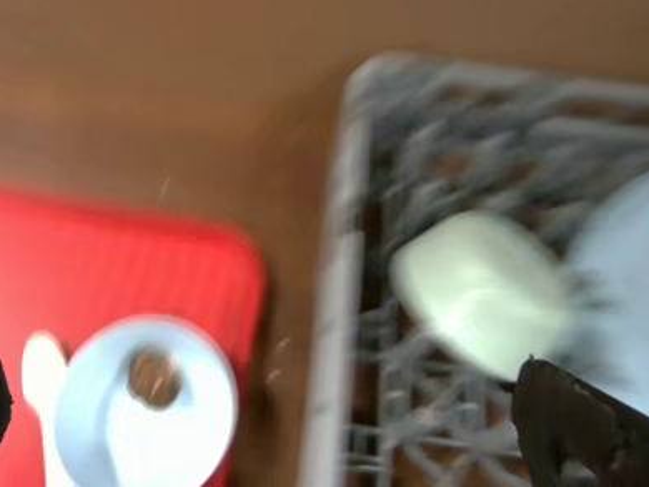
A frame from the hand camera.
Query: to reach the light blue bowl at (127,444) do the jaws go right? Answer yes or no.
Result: No
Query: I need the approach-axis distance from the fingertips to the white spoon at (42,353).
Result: 0.24 meters
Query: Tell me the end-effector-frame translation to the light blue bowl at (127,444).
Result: 0.09 meters to the left, 0.25 meters down, 0.19 meters forward
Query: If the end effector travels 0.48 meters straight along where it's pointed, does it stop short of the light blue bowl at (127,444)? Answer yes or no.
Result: No
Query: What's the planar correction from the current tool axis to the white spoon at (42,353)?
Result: 0.16 meters to the left, 0.21 meters down
